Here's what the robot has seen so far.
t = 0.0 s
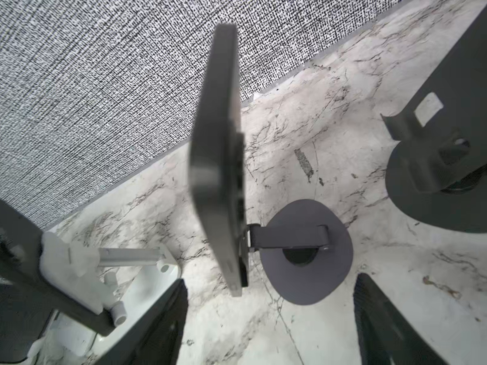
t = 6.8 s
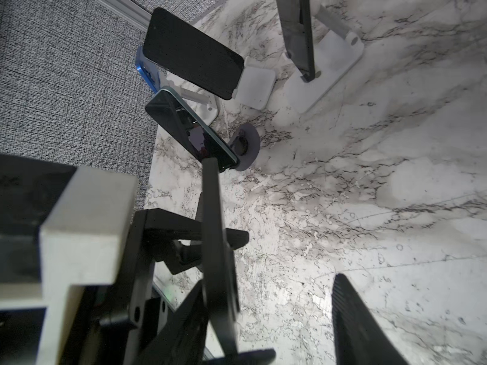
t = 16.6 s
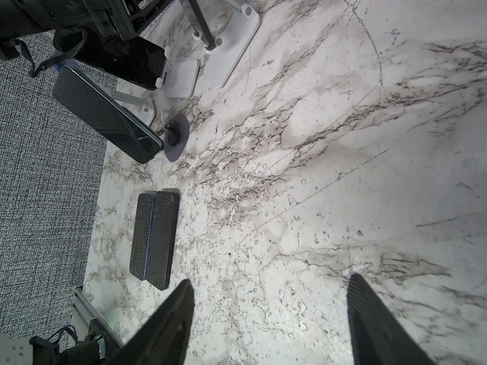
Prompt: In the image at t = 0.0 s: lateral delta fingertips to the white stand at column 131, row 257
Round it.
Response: left 0.13 meters

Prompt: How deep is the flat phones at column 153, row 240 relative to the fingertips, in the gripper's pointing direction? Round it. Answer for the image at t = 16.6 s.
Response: 0.21 meters

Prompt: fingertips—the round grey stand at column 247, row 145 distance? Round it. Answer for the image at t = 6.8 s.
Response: 0.30 meters

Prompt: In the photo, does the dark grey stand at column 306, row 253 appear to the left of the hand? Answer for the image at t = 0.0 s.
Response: no

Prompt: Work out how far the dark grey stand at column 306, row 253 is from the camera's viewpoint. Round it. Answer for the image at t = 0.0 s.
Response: 0.18 meters

